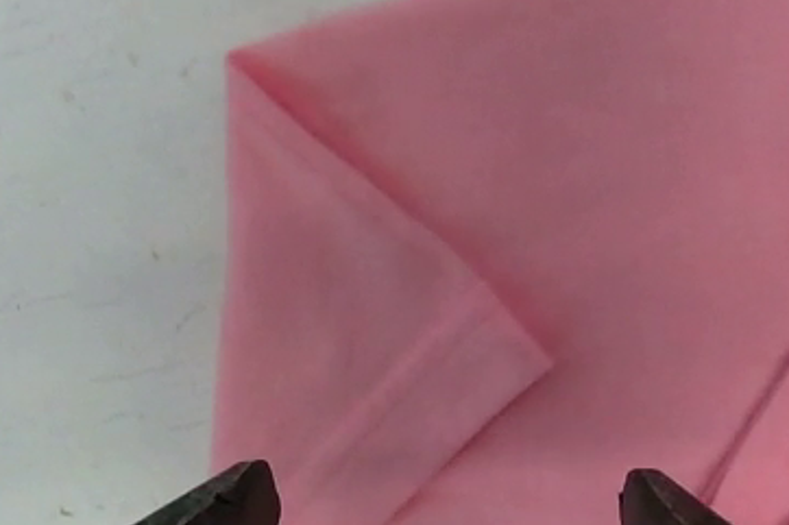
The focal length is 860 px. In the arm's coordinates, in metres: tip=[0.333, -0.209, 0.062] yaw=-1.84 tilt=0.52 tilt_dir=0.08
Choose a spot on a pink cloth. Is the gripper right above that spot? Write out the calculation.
Pink cloth: pixel (779, 201)
Where the gripper would land: (487, 394)
Error right in the image ≈ 0.055 m
Error up in the image ≈ 0.043 m
Image right, in the arm's axes = (cos(yaw), sin(yaw)) = (cos(-1.84), sin(-1.84)) = (-0.266, -0.964)
Image up, in the arm's axes = (-sin(yaw), cos(yaw)) = (0.964, -0.266)
Move = error right × image right + error up × image up = 0.055 × (-0.266, -0.964) + 0.043 × (0.964, -0.266) = (0.027, -0.064) m
New position = tip + move = (0.333, -0.209) + (0.027, -0.064) = (0.360, -0.273) m
Distance to move = √(0.027² + (-0.064)²) = 0.069 m
Lined up (within 0.02 m)? 0.069 ≥ 0.02, so no
